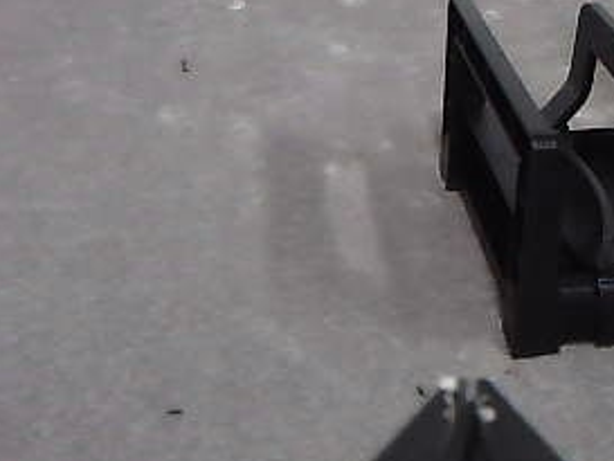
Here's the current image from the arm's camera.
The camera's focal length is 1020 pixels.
Which lies at the greater depth: pixel (61, 14) or pixel (367, 138)? Pixel (61, 14)
Pixel (127, 43) or pixel (446, 356): which one is nearer the camera? Pixel (446, 356)
Of pixel (333, 217) and pixel (520, 70), which is a longer way from the camera? Pixel (520, 70)
Estimate how far pixel (520, 70) lies from pixel (151, 228) in the physical scene. ~21.3cm
Find the depth of pixel (151, 228). ~38.8cm
